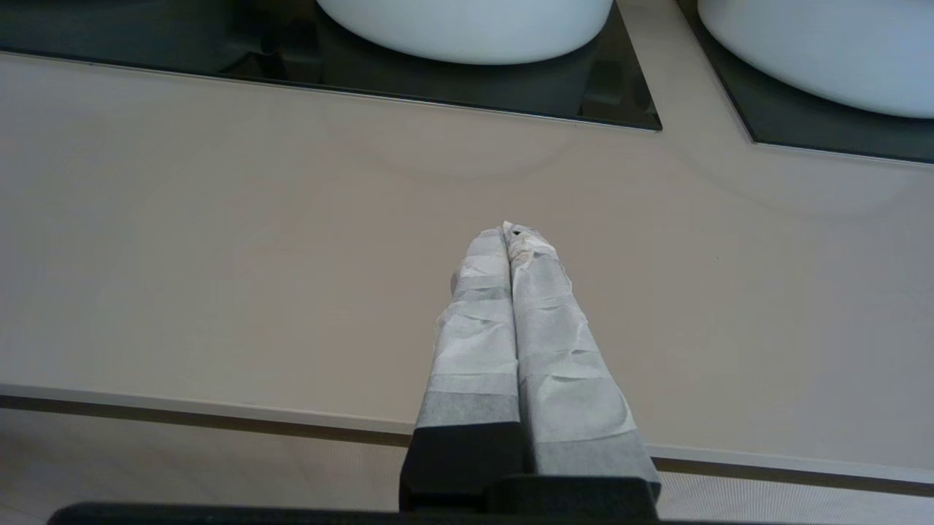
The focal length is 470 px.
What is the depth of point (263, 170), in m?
0.35
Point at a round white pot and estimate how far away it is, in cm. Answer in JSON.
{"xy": [468, 31], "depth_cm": 41.6}
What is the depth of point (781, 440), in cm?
24.8
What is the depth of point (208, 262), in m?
0.29
